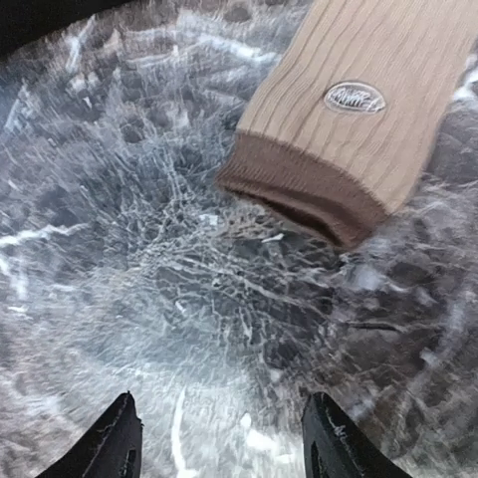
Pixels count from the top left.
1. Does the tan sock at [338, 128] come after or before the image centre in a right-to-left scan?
Before.
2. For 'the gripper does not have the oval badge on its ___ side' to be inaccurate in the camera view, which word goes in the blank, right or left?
Right.
